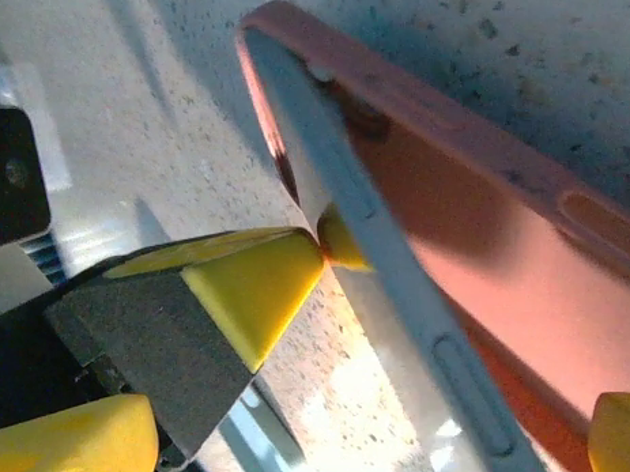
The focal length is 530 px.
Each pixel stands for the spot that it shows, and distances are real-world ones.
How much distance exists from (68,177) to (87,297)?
381mm

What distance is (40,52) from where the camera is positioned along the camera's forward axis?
16.60 inches

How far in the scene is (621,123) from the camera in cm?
9.5

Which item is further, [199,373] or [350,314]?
[350,314]

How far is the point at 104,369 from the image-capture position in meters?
0.16

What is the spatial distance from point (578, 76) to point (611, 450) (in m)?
0.07

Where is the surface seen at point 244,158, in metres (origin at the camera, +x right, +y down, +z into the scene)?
(-0.028, -0.031, 0.217)

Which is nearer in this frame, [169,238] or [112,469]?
[112,469]

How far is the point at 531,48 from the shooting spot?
0.10m

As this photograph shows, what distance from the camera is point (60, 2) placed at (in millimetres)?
339

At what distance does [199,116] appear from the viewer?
237mm

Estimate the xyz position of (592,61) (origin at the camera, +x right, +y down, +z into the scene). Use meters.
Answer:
(0.052, -0.033, 0.095)

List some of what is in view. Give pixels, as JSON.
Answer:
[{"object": "case", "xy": [525, 259]}]

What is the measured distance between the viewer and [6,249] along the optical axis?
0.597 ft

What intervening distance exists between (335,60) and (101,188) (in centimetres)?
34.1

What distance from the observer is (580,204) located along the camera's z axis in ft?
0.31

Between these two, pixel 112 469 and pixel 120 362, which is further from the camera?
pixel 120 362

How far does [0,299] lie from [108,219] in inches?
10.62
